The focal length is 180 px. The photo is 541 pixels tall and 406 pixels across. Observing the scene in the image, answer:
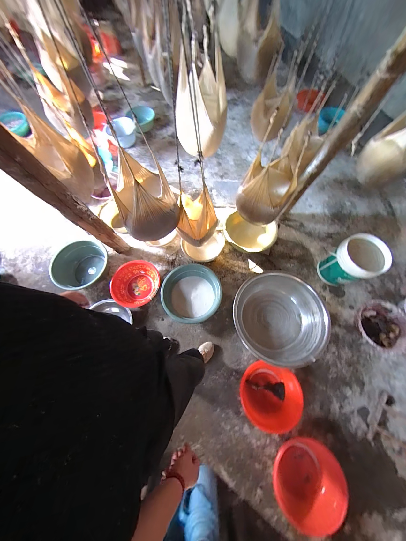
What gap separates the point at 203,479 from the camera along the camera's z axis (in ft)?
3.285

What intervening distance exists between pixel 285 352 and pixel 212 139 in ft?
5.705

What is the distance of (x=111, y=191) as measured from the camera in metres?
0.873

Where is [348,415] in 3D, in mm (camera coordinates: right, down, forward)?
(948, 946, 1177)

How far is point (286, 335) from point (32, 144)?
2153 millimetres

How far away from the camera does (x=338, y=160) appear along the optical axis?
1501 millimetres

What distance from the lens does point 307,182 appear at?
4.424 ft

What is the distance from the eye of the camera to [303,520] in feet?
3.108

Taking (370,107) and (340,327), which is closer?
(370,107)

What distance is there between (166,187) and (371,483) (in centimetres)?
219.2

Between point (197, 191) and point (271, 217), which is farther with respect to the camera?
point (197, 191)

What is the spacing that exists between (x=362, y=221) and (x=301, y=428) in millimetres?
1755

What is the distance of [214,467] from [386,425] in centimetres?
112.4

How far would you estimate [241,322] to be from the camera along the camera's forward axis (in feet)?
4.388

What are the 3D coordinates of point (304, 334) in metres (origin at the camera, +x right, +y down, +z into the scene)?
(0.730, 0.460, 1.307)

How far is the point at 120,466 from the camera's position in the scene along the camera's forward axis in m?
0.365

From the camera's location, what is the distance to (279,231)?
1.725 meters

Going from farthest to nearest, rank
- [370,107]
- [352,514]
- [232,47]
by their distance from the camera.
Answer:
[232,47] → [352,514] → [370,107]

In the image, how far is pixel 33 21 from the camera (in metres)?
1.502

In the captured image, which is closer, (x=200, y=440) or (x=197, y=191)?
(x=200, y=440)

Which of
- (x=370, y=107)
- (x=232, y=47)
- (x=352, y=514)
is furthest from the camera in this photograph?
(x=232, y=47)

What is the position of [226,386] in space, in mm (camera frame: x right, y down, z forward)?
(162, 802, 1247)

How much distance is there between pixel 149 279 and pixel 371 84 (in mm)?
1657
